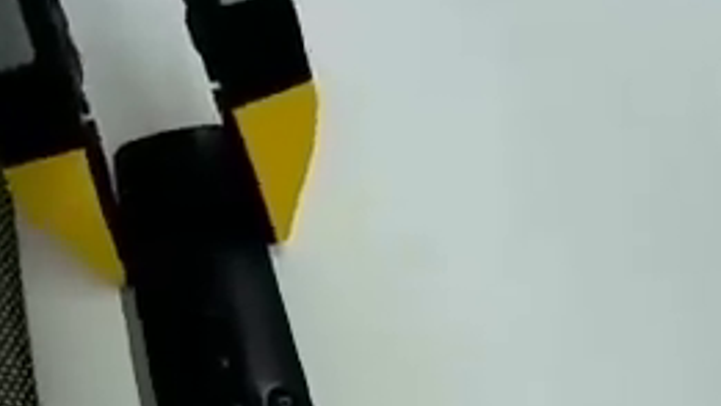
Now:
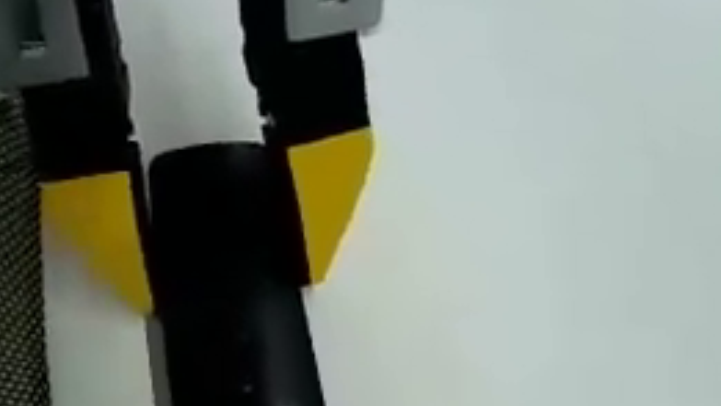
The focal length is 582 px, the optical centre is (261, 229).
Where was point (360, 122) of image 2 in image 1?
[302, 77]
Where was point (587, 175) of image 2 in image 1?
[553, 126]
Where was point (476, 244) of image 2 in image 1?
[444, 202]
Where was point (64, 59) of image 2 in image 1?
[11, 47]
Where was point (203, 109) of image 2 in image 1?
[166, 97]
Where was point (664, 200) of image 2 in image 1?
[634, 144]
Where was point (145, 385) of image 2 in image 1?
[127, 368]
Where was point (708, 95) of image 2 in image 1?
[673, 38]
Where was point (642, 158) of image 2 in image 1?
[608, 105]
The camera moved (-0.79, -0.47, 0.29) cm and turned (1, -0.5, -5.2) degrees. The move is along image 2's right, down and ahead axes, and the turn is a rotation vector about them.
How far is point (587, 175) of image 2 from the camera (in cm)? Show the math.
In image 1: (553, 126)
Lens distortion: too large to triangulate
Depth ≈ 18.7 cm
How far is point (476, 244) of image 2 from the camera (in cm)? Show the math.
In image 1: (444, 202)
Lens distortion: too large to triangulate
Depth ≈ 17.6 cm
